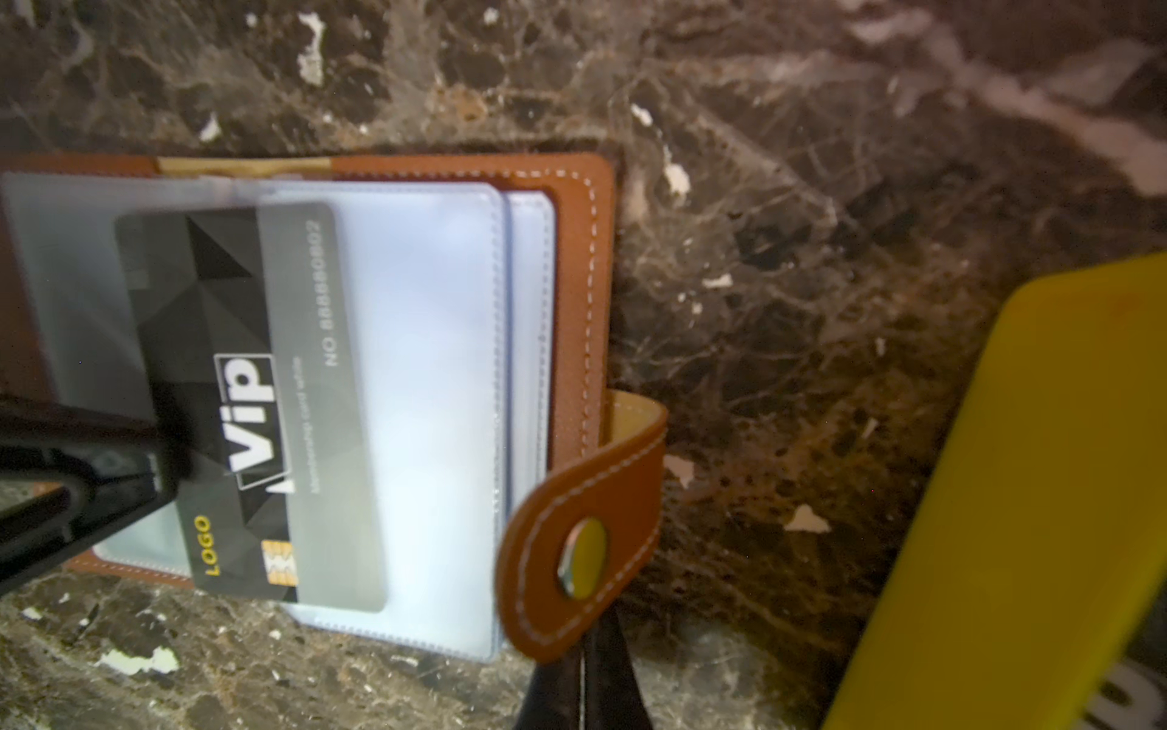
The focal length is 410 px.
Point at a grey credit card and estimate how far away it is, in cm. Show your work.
Pixel: (233, 277)
Edge pixels: (223, 210), (279, 599)
Size in the image = √((279 − 223)² + (599 − 210)²) = 393 px
Real size ≈ 8.5 cm
Distance from the camera = focal length × real size ÷ size in the image = 410 × 8.5 ÷ 393 = 8.9 cm
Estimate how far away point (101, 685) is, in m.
0.14
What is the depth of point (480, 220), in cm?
7.6
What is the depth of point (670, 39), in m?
0.07
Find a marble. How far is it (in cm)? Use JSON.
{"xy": [853, 153], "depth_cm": 7.2}
